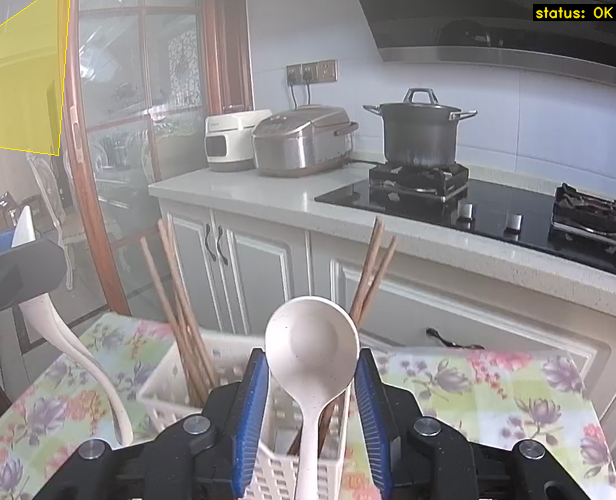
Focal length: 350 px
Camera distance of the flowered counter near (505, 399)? About 14.0 in.
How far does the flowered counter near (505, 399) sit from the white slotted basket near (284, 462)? About 11.9 in.
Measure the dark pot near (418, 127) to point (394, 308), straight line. About 16.5 in.
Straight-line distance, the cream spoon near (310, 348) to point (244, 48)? About 66.1 in.
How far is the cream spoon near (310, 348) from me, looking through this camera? About 4.7 in.
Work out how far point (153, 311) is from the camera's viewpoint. About 61.7 in.
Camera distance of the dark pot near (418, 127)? About 29.8 in.
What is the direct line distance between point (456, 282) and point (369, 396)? About 22.2 in.
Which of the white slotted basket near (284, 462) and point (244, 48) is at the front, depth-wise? The white slotted basket near (284, 462).
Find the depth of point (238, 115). About 47.2 in.
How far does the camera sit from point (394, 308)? About 28.2 in.
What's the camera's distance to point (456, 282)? About 23.5 in.
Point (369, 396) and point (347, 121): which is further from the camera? Point (347, 121).
